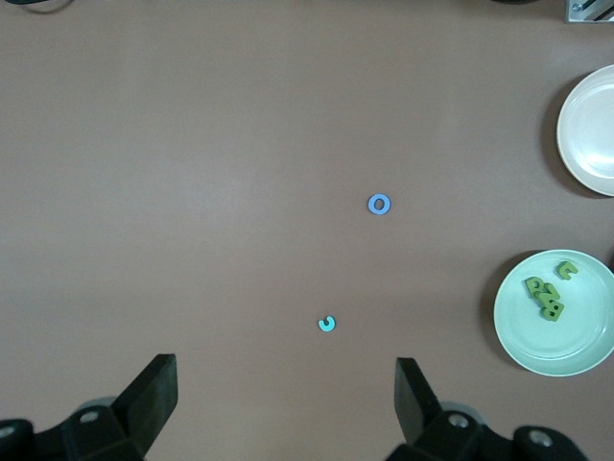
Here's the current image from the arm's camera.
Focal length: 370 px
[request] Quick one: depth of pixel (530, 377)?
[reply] 601 millimeters.
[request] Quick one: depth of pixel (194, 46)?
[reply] 602 millimeters.
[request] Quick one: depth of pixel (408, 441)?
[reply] 124 millimeters.
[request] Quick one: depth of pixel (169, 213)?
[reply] 615 millimeters.
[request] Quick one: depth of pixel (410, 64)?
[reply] 589 millimeters.
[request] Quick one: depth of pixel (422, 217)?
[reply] 598 millimeters.
